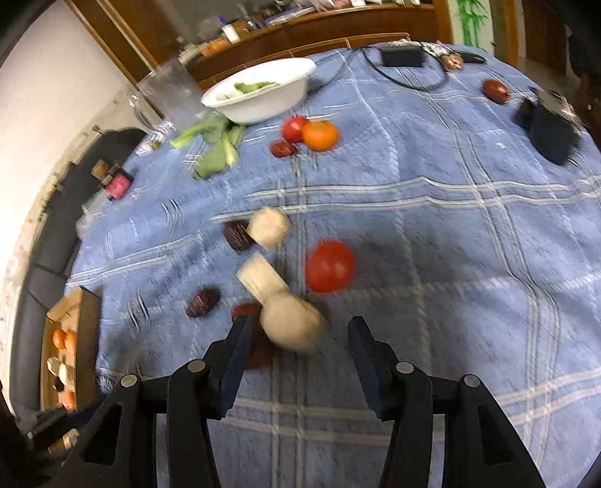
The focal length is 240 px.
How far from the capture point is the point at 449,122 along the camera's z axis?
174 mm

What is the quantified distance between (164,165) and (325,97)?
279mm

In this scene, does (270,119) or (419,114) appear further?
(270,119)

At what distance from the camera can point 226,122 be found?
0.284 meters

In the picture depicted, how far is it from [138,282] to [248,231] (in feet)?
0.518

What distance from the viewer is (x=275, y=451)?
0.327ft

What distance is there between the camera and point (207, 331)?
15.6cm

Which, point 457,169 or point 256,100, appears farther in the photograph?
point 256,100

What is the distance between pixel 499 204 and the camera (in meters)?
0.125

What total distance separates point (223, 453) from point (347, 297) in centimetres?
13.6

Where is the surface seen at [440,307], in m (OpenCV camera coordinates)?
(0.079, 0.034, 0.113)

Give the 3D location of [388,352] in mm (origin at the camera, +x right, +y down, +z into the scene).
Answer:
(35, 42, 82)

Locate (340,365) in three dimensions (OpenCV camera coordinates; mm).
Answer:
(22, 67, 118)

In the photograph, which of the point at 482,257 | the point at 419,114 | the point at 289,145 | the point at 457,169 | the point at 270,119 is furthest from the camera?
the point at 270,119

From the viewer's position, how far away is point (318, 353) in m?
0.125

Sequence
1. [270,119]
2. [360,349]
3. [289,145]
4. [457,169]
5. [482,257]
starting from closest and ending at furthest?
[360,349], [482,257], [457,169], [289,145], [270,119]

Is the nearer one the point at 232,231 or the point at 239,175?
the point at 232,231

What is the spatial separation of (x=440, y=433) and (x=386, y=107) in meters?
0.251

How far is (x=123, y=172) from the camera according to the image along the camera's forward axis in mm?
359

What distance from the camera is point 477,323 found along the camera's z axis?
0.325ft

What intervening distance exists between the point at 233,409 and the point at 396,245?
14.9 cm

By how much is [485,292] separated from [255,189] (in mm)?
195

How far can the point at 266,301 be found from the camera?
0.411ft
